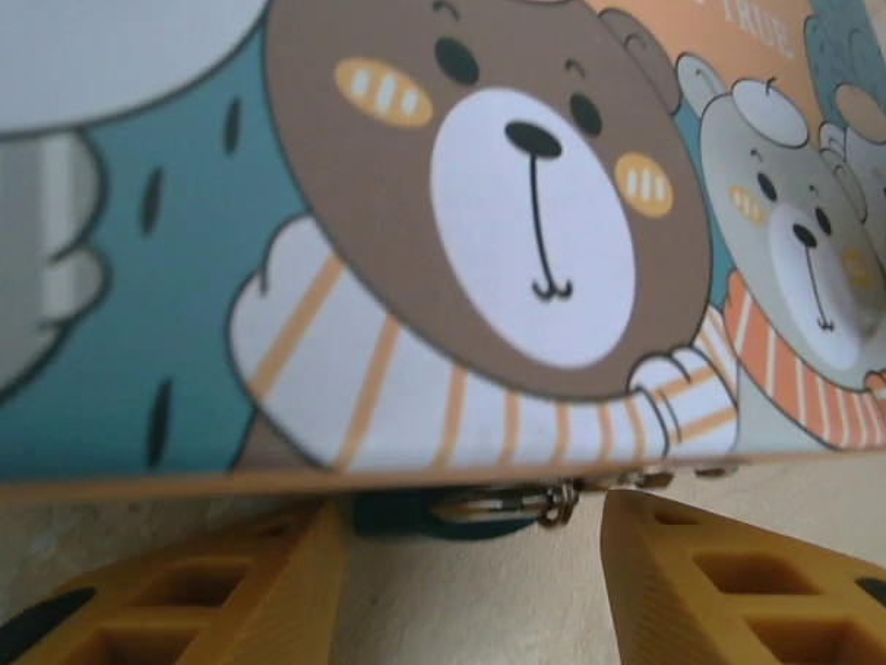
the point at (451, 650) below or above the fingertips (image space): below
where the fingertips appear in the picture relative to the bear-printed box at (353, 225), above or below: below
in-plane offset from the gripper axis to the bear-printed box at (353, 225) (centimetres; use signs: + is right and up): -0.8, +6.0
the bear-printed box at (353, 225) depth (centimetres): 4.0
